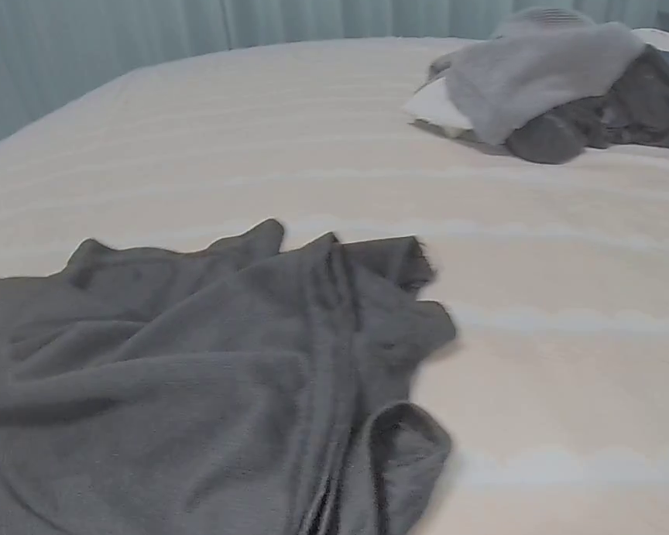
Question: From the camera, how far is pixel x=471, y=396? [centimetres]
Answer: Somewhere near 13.8 cm.

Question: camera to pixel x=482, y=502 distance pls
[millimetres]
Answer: Pixel x=482, y=502 sits about 104 mm away.

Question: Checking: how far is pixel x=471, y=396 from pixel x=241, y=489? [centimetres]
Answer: About 8.8 cm.

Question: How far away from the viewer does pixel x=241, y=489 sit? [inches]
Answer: Looks like 4.4 in.

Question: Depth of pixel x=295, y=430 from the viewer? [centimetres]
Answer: Close to 12.6 cm.

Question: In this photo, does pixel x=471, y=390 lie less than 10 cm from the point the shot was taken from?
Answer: No

